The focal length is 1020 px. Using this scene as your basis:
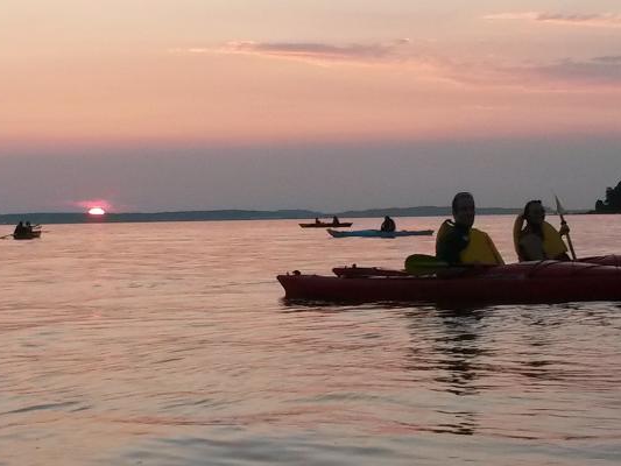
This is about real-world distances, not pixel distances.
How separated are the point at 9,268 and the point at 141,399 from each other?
3041cm

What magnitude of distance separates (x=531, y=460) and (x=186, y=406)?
128 inches

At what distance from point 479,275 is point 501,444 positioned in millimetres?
10208

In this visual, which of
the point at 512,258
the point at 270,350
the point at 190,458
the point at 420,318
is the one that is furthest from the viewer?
the point at 512,258

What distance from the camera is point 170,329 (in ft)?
50.0

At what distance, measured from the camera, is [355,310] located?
671 inches

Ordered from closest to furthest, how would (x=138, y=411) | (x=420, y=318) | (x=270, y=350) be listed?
(x=138, y=411) → (x=270, y=350) → (x=420, y=318)

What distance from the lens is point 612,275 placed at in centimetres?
1592

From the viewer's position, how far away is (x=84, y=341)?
44.7ft

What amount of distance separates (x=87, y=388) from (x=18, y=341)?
15.5ft

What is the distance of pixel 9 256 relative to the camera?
4988cm

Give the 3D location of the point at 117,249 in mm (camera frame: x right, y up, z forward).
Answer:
(-12129, -1060, 63742)

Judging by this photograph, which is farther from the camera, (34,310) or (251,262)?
(251,262)

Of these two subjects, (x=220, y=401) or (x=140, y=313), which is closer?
(x=220, y=401)

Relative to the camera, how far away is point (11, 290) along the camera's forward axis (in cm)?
2525

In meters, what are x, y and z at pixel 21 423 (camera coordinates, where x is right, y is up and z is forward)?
(-2.20, -1.45, 7.74)

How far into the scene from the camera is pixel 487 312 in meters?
15.6

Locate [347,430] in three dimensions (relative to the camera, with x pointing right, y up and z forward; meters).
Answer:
(0.26, -1.38, 7.14)

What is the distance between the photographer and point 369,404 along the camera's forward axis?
8114mm

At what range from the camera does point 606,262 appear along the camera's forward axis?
1681 cm

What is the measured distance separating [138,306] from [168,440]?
43.1 feet

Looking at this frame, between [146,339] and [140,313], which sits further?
[140,313]

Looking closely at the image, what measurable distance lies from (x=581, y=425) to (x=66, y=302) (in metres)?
15.9
